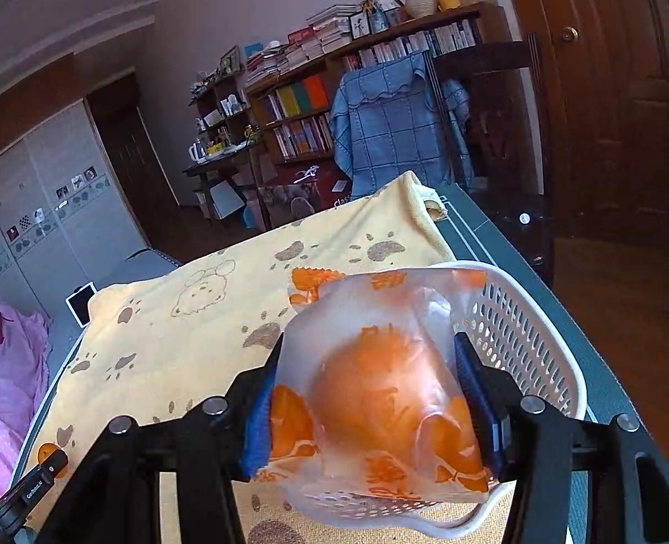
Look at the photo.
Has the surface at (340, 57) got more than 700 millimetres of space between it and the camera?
Yes

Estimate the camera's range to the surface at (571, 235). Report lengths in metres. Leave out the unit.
1.31

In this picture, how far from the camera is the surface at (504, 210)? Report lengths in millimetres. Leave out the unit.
993

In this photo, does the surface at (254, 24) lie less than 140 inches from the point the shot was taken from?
Yes

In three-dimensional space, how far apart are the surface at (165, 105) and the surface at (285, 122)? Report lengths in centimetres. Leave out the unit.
296

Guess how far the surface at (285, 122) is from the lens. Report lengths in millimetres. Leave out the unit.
1979

